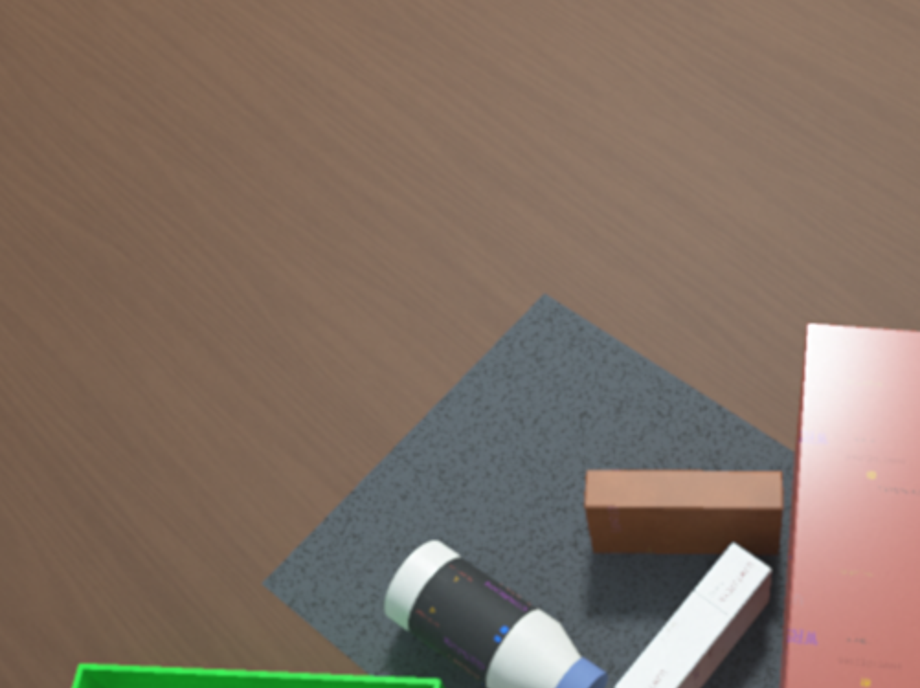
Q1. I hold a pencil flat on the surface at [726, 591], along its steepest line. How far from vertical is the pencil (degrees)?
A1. 90 degrees.

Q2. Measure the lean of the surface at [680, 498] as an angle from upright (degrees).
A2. 88 degrees.

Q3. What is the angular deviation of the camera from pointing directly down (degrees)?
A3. 35 degrees.

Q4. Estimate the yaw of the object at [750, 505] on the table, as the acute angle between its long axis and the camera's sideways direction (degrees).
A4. 6 degrees.

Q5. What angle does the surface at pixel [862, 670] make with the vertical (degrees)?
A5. 90 degrees.

